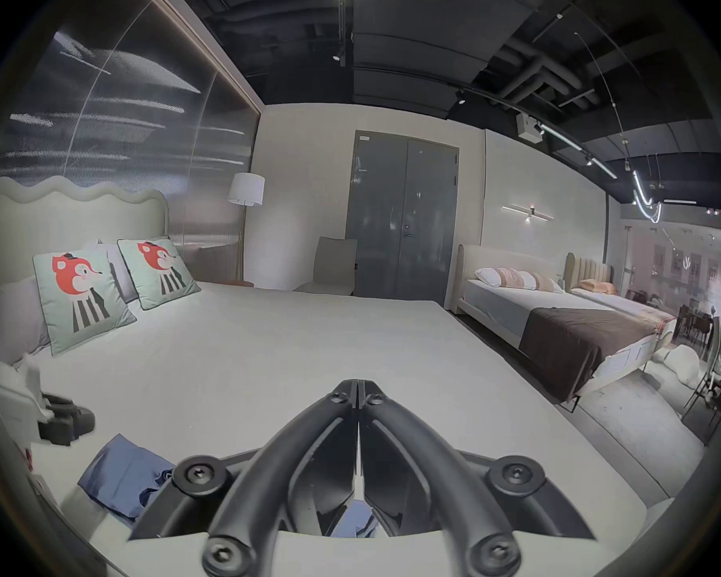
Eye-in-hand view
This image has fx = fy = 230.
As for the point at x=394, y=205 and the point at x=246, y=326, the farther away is the point at x=394, y=205.
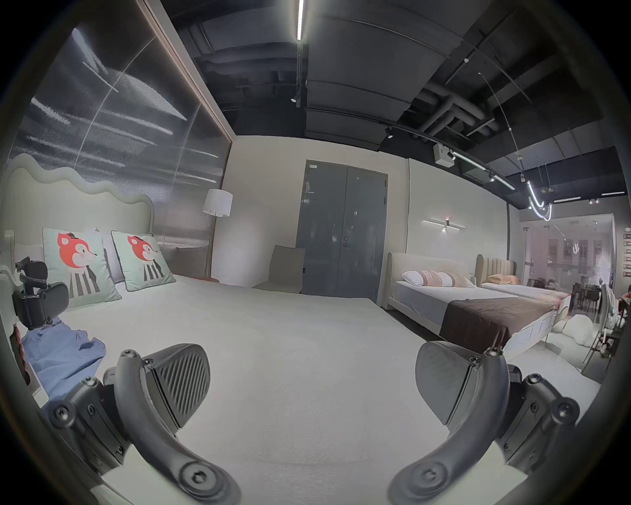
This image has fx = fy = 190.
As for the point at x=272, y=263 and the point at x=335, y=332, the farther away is the point at x=272, y=263.
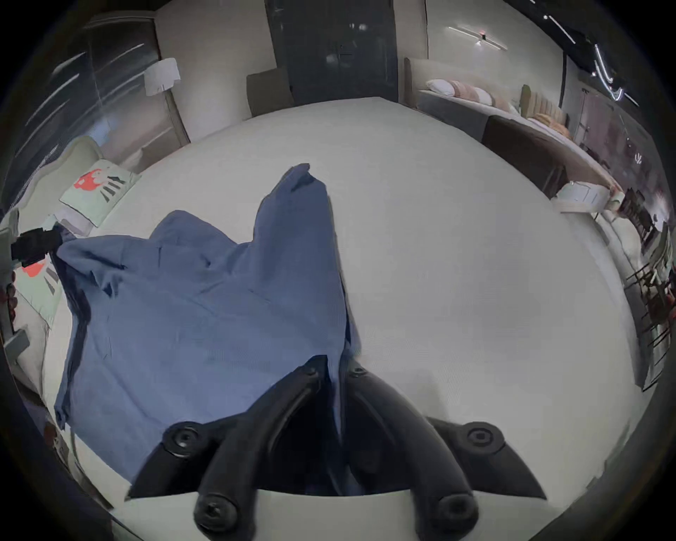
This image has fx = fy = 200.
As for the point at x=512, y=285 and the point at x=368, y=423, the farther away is the point at x=512, y=285.
